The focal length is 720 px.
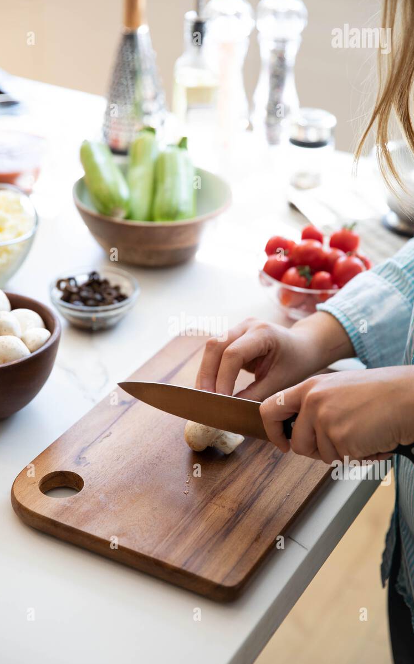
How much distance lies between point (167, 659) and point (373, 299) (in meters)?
0.57

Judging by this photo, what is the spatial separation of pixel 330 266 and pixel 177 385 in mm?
378

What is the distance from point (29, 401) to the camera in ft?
3.04

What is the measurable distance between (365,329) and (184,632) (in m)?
0.50

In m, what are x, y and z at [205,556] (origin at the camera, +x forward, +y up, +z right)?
(0.74, -0.23, 0.00)

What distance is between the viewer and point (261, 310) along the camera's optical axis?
122cm

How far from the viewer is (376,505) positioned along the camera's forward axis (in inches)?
81.2

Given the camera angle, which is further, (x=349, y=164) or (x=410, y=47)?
(x=349, y=164)

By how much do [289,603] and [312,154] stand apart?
1.07 m

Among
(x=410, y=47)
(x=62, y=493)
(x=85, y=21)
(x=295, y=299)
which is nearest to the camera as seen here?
(x=410, y=47)

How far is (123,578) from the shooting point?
75 cm

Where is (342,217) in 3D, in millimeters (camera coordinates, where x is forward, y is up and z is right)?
(1495, 236, 279)

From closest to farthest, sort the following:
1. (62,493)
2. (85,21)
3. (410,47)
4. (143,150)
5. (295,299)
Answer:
(410,47) < (62,493) < (295,299) < (143,150) < (85,21)

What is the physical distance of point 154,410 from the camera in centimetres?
95

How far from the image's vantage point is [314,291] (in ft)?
3.75

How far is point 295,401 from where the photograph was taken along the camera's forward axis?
29.8 inches

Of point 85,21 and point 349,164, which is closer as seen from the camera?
point 349,164

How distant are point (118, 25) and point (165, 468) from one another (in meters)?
3.08

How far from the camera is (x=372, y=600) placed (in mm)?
1805

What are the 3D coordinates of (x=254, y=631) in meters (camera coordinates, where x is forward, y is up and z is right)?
(0.71, -0.30, 0.05)

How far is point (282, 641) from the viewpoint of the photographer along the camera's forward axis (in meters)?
1.70

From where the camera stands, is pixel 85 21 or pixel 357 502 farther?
pixel 85 21

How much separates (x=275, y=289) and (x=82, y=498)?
0.52m
